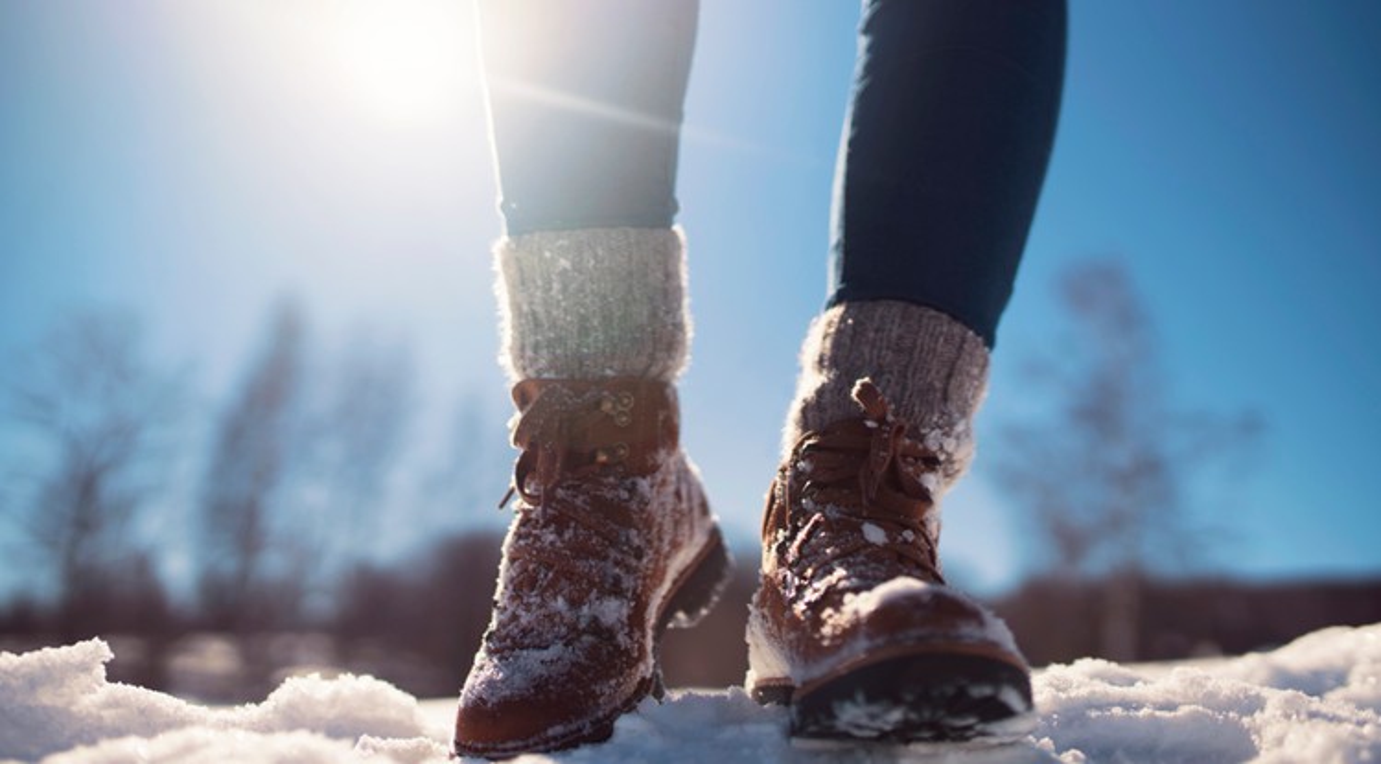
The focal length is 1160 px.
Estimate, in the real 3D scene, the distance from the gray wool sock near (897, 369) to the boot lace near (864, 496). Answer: 0.078 metres
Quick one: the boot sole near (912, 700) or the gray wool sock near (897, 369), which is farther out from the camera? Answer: the gray wool sock
